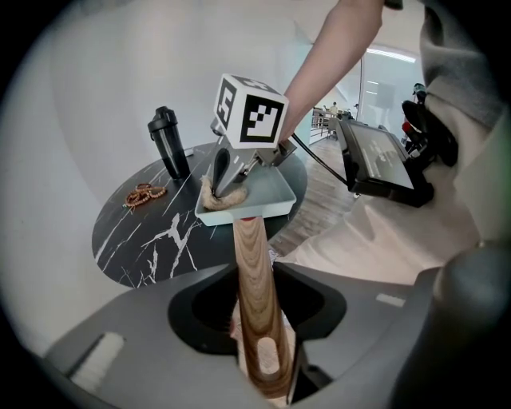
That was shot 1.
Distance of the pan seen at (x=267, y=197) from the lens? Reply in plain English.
Roughly 249 mm.
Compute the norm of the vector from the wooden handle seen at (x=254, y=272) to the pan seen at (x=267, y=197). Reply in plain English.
Around 174 mm, point to point.
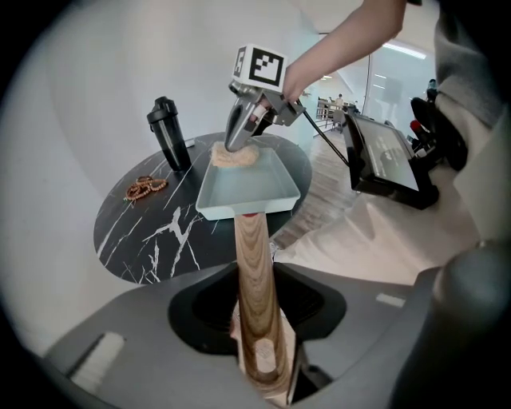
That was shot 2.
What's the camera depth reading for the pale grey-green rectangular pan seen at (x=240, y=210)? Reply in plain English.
185 mm or so.
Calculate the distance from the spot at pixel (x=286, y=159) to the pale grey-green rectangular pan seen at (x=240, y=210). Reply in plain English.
Estimated: 238 mm.
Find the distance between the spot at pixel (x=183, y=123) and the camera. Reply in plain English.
Its depth is about 748 mm.
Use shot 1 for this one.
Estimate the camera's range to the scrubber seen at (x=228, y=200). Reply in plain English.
It's about 232 mm away.
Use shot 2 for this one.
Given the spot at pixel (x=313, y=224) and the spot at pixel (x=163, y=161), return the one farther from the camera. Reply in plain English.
It would be the spot at pixel (x=313, y=224).
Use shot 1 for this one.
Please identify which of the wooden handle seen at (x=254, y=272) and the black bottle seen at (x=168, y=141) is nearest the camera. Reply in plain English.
That would be the wooden handle.
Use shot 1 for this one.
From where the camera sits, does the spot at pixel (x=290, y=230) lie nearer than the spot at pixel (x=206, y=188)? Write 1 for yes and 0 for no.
0
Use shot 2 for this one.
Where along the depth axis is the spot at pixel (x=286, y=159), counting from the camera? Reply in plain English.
339 mm from the camera.
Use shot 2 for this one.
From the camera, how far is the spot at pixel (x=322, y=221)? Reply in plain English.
The spot at pixel (x=322, y=221) sits about 1021 mm away.
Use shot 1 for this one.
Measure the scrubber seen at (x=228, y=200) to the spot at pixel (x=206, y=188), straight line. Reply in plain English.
Close to 49 mm.
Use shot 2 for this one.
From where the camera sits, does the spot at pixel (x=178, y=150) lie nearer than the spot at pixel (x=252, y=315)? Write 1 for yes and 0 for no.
0
